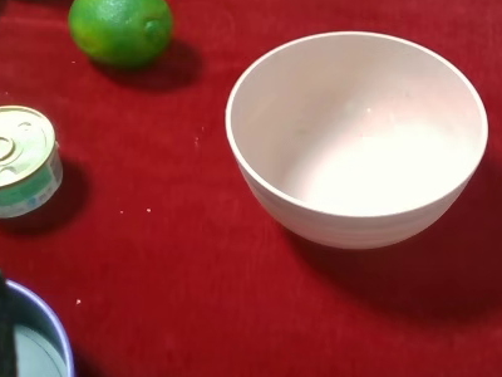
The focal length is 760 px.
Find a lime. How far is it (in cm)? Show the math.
Location: (122, 21)
Edge pixels: (69, 12), (171, 32)
Apparent span = √((171 − 69)² + (32 − 12)²) = 104 px
Real span ≈ 7.3 cm
Distance = focal length × real span ÷ apparent span = 760 × 7.3 ÷ 104 = 53.3 cm
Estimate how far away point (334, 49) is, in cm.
48.7
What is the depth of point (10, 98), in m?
0.550
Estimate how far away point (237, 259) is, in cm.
45.0
